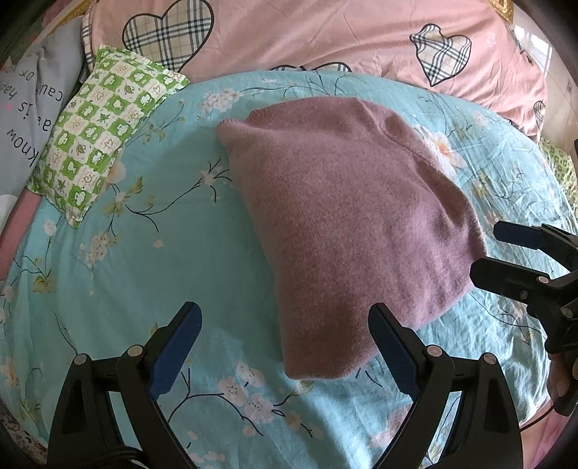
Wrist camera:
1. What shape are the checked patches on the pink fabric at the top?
Heart-shaped
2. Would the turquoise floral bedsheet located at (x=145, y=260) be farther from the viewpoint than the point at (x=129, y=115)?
no
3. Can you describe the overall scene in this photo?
A crumpled mauve piece of fabric lies on a bed covered with a floral turquoise sheet. Pink fabric with heart designs runs along the top, and a green and white patterned fabric item sits at the upper left. Black gripper parts reach in from the bottom and the right side.
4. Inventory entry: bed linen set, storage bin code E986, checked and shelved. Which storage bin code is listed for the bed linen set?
E986
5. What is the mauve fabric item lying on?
It is lying on a turquoise floral sheet.
